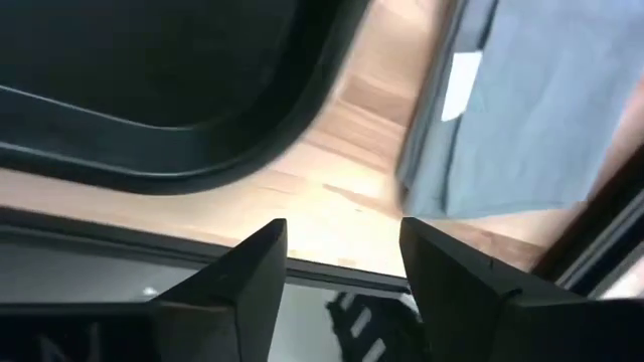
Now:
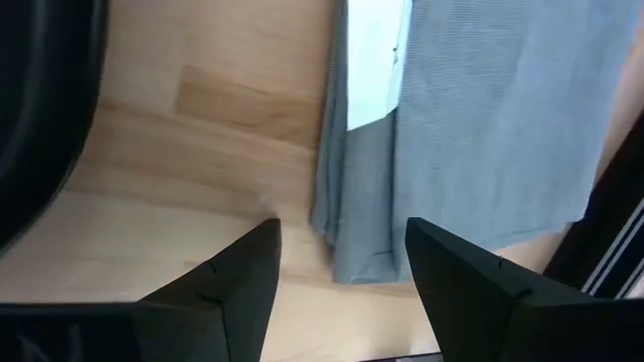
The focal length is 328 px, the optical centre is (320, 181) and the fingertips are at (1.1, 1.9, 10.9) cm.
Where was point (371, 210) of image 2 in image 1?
[435, 169]
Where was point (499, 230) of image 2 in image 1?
[517, 199]
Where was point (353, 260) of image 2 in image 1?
[419, 200]
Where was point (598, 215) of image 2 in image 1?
[603, 207]
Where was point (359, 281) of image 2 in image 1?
[419, 213]
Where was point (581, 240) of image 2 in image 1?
[589, 220]
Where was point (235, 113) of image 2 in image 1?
[370, 102]
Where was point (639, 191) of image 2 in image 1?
[632, 195]
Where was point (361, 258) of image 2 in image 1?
[424, 200]
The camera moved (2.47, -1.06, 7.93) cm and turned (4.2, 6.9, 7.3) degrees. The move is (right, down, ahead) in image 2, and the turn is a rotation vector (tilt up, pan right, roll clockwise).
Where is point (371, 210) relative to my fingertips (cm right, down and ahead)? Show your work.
Same point in image 1: (435, 169)
Lens distortion: small
Without the rotation = (435, 169) rotated by (-4.2, -6.9, -7.3) degrees = (391, 181)
Shift in y = 181 - 210 = -29 px
Pixels from centre = 181 - 181 = 0 px
Depth = (focal length × move down - pixels from centre × move ahead) / shift = (328 × (-1.06) - 0 × 7.93) / (-29) = (-347.68 - 0) / (-29) = -347.68 / (-29) = 12.0 cm
Right of the camera = (x - centre x) × depth / focal length = (371 - 320) × 12.0 / 328 = 1.9 cm
Down from the camera = (y - centre y) × depth / focal length = (210 - 181) × 12.0 / 328 = 1.1 cm
Offset = (right, down, depth) - fingertips = (1.9, 1.1, 12.0) - (1.1, 1.9, 10.9) = (0.8, -0.8, 1.1) cm
Between the fingers? maybe
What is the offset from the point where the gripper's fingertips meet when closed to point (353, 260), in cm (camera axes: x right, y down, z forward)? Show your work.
Same point in image 1: (419, 200)
Lens distortion: small
Without the rotation = (419, 200) rotated by (-4.2, -6.9, -7.3) degrees = (381, 213)
Shift in y = 213 - 260 = -47 px
Pixels from centre = 213 - 181 = 32 px
Depth = (focal length × move down - pixels from centre × move ahead) / shift = (328 × (-1.06) - 32 × 7.93) / (-47) = (-347.68 - 253.76) / (-47) = -601.44 / (-47) = 12.8 cm
Right of the camera = (x - centre x) × depth / focal length = (353 - 320) × 12.8 / 328 = 1.3 cm
Down from the camera = (y - centre y) × depth / focal length = (260 - 181) × 12.8 / 328 = 3.1 cm
Offset = (right, down, depth) - fingertips = (1.3, 3.1, 12.8) - (1.1, 1.9, 10.9) = (0.2, 1.2, 1.9) cm
Between the fingers? no
